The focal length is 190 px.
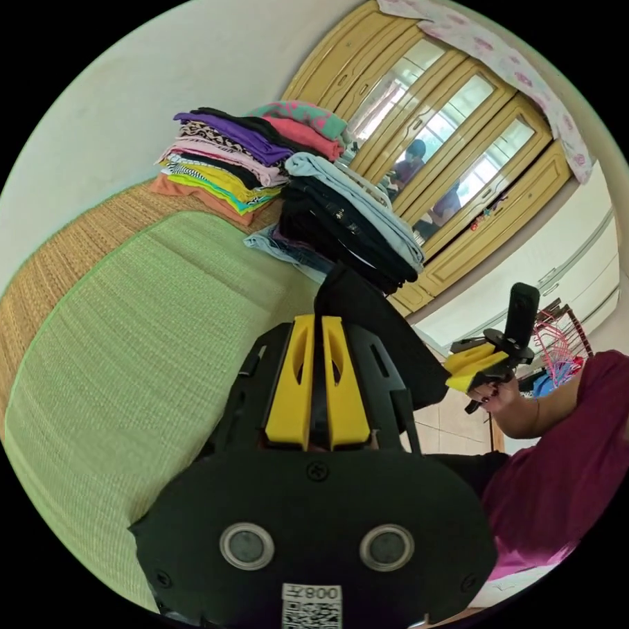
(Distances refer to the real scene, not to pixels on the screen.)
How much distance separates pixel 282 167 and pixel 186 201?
20.27 inches

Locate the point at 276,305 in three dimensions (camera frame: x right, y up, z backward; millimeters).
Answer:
(-130, 33, -666)

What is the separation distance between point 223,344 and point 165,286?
0.269 m

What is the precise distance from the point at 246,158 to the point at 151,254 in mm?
539

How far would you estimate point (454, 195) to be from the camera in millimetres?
1547

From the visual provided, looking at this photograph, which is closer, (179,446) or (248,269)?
(179,446)

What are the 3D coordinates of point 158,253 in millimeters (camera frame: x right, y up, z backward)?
(-549, 220, -544)

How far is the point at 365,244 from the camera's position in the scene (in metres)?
0.672

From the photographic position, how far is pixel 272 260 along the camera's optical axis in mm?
797

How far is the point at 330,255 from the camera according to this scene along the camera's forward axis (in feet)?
2.487

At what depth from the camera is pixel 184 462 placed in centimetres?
28.3

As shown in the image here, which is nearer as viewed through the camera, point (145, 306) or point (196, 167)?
point (145, 306)

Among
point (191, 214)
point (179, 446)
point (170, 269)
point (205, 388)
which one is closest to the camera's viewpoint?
point (179, 446)

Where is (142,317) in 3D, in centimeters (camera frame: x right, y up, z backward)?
(-46.8, -0.1, -41.1)

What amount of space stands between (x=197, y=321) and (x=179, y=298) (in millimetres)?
97

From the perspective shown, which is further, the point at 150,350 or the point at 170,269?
the point at 170,269

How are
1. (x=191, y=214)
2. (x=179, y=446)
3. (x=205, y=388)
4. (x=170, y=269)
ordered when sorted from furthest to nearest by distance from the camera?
(x=191, y=214)
(x=170, y=269)
(x=205, y=388)
(x=179, y=446)

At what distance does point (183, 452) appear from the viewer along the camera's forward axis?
0.295 metres

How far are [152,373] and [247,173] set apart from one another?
82.1 cm

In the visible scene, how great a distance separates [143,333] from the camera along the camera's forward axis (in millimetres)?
393

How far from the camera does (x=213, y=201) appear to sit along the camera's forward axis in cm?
78.6

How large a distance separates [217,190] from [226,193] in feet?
0.160

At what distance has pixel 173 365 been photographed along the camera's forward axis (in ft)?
1.295
